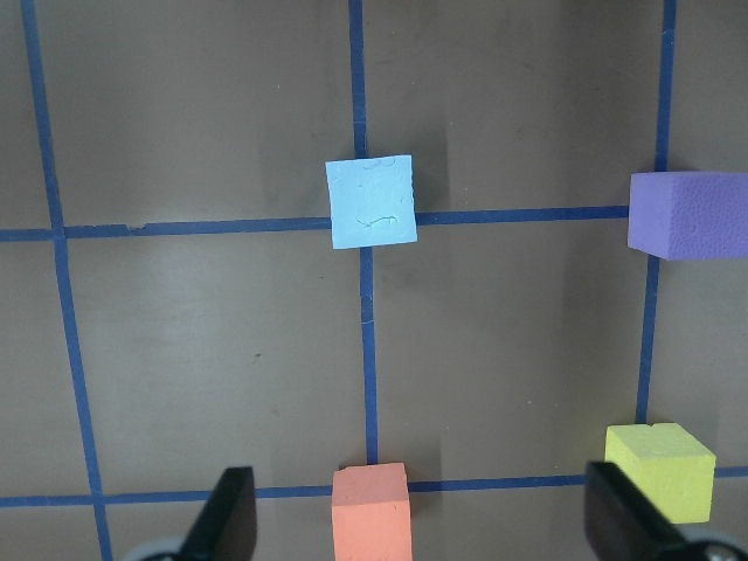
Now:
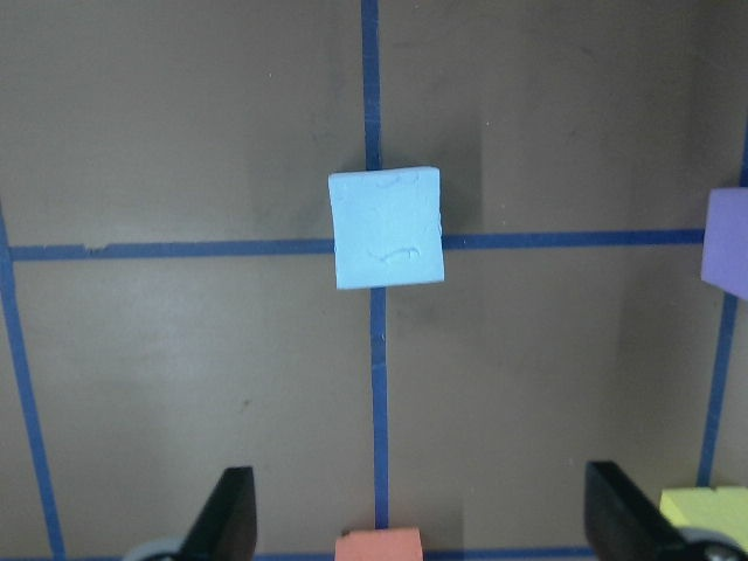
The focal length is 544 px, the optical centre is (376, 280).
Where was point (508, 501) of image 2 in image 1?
[478, 439]
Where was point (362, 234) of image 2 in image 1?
[352, 206]
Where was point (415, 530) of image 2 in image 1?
[401, 464]
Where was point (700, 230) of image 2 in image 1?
[625, 207]
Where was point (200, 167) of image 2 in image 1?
[222, 160]
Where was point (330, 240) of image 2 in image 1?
[327, 216]
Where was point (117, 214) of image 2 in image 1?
[154, 198]
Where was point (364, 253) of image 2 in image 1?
[354, 221]
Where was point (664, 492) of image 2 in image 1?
[609, 428]
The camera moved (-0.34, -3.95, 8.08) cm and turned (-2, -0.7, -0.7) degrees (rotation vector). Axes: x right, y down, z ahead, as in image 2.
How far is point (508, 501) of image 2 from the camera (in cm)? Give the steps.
In image 1: (478, 439)
Lens distortion: small
Without the rotation = (478, 439) rotated by (2, 0.7, 0.7) degrees = (482, 420)
Parallax in y = 420 - 501 = -81 px
Pixels from centre = 420 - 280 = 140 px
Depth = (focal length × move down - pixels from centre × move ahead) / parallax = (544 × (-3.95) - 140 × 8.08) / (-81) = (-2148.8 - 1131.2) / (-81) = -3280 / (-81) = 40.5 cm
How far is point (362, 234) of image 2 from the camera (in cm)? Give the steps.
In image 1: (352, 206)
Lens distortion: small
Without the rotation = (352, 206) rotated by (2, 0.7, 0.7) degrees = (360, 186)
Parallax in y = 186 - 234 = -48 px
Pixels from centre = 186 - 280 = -94 px
Depth = (focal length × move down - pixels from centre × move ahead) / parallax = (544 × (-3.95) - (-94) × 8.08) / (-48) = (-2148.8 - (-759.52)) / (-48) = -1389.28 / (-48) = 28.9 cm
